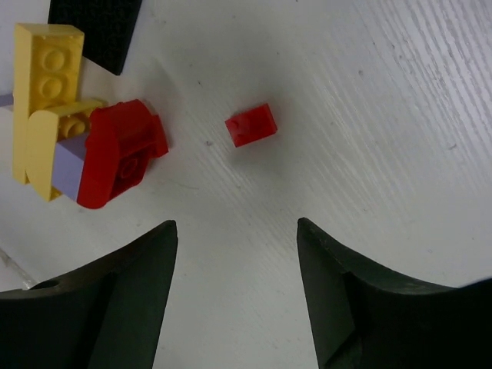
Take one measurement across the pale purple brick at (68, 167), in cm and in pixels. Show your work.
Physical size ≈ 3.4 cm
Edges: (65, 194), (72, 137)
Apparent size = sqrt((72 - 65)^2 + (194 - 137)^2) = 57 px
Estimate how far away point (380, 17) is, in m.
0.135
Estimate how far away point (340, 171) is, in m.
0.170
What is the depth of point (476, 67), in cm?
13.4
